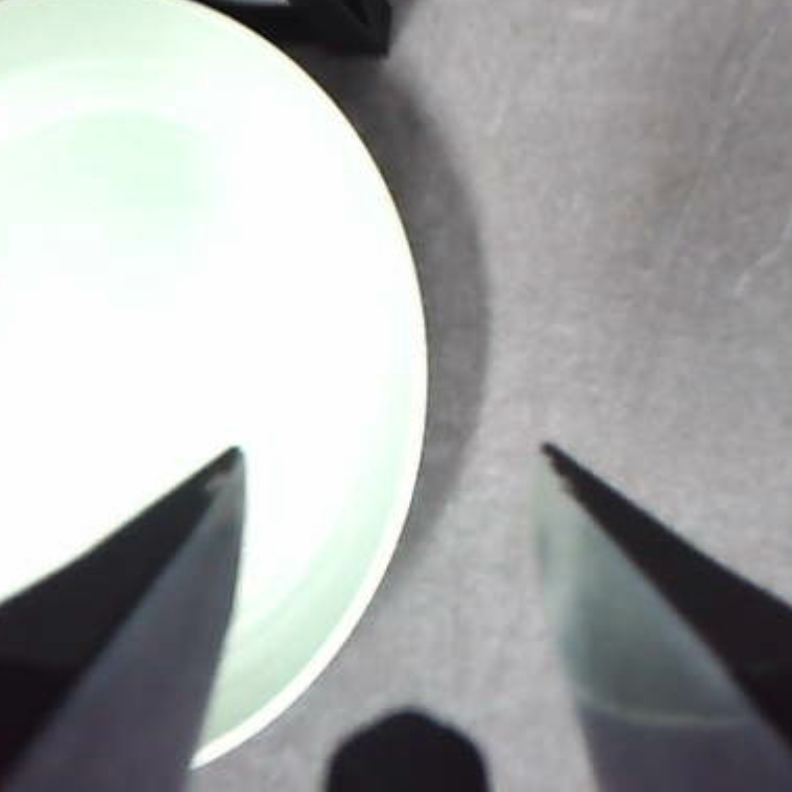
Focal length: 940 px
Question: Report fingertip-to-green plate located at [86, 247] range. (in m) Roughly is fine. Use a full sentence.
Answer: The gap from the gripper tips to the green plate is around 0.16 m.

